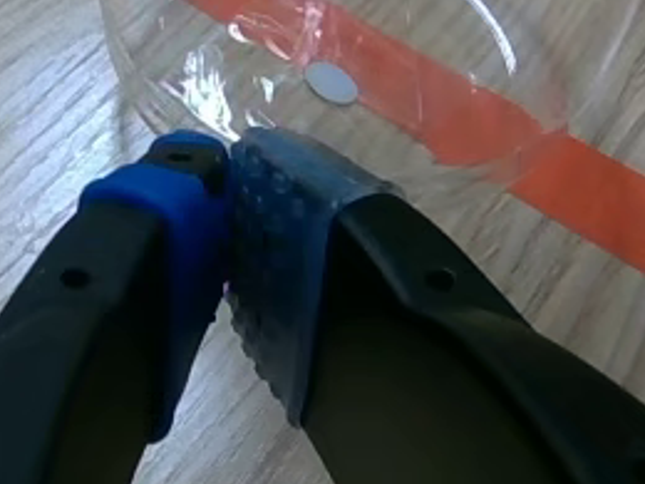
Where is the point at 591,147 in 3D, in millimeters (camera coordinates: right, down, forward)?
(51, -19, 200)

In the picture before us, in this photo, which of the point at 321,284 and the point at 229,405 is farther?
the point at 229,405

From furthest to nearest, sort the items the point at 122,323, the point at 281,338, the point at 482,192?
the point at 482,192, the point at 281,338, the point at 122,323

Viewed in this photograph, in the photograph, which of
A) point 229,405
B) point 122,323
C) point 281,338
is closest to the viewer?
point 122,323

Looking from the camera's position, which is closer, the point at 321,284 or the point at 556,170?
the point at 321,284

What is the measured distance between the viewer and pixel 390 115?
0.616 feet

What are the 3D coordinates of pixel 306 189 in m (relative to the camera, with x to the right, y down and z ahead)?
(-0.002, -0.006, 0.106)

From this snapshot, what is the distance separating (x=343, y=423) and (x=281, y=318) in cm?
1.5

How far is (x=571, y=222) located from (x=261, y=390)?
0.067 metres

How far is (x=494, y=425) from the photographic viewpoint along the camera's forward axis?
80 millimetres

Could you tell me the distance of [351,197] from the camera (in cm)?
10.4

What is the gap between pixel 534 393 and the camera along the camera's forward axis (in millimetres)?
78

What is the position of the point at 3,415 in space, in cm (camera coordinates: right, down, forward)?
(-2.3, 1.3, 7.0)

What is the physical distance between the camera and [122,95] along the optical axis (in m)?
0.194

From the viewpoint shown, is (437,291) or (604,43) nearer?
(437,291)

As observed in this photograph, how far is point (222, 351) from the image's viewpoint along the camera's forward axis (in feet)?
0.548

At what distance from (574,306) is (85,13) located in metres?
0.114

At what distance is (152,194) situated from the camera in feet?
0.348

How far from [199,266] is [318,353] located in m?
0.017

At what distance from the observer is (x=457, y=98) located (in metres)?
0.192

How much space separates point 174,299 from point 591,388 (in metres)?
0.047

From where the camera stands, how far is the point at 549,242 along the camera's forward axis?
187mm
